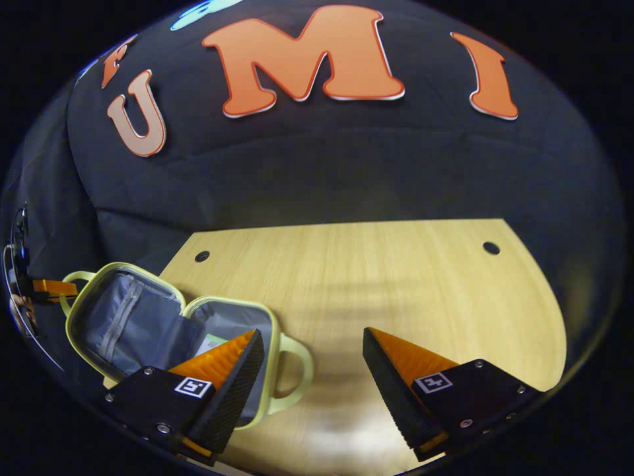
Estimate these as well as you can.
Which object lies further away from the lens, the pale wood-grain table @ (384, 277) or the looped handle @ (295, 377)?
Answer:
pale wood-grain table
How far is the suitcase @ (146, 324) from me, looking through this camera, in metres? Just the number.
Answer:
0.325
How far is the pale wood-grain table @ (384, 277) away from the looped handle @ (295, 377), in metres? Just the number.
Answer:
0.285
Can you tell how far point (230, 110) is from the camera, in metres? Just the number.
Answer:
0.342
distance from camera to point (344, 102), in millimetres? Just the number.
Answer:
333
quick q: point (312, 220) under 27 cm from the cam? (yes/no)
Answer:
no
